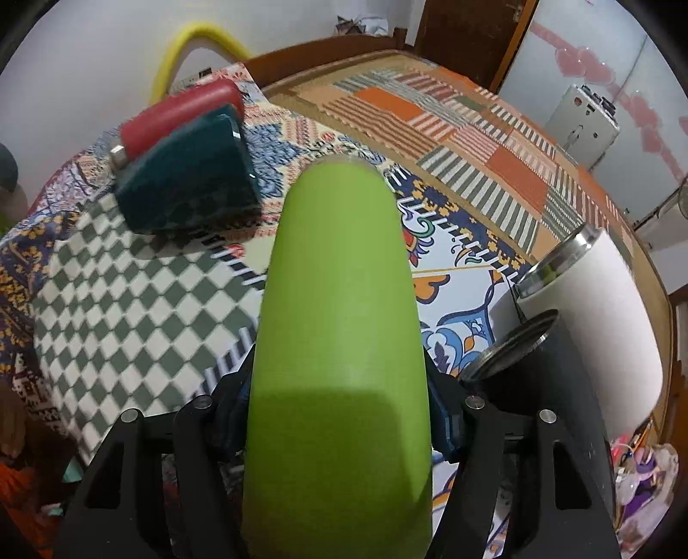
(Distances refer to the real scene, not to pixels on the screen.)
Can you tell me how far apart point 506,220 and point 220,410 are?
555 millimetres

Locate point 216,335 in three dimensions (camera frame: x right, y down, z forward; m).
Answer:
(-0.066, 0.028, 0.136)

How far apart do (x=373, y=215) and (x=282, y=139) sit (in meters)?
0.163

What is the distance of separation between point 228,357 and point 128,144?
18.0cm

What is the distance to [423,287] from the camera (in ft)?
0.528

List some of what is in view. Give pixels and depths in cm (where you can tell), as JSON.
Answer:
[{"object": "white cup", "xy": [602, 309]}, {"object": "lime green cup", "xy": [339, 343], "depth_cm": 7.6}, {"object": "black cup", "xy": [537, 373], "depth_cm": 8.2}]

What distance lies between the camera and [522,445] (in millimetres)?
58

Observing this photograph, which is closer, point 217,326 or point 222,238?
point 217,326

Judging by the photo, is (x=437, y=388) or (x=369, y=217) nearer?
(x=437, y=388)

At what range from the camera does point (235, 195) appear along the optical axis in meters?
0.129

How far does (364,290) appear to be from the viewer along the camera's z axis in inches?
3.36

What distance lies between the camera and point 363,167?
0.422 ft

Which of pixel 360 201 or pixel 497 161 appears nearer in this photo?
pixel 360 201

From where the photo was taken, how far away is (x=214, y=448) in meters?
0.061

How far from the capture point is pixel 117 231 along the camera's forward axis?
0.518 feet

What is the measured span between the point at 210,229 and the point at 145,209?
0.167 ft

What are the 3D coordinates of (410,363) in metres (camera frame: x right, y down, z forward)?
(0.023, 0.025, 0.079)

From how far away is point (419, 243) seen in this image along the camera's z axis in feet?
0.574
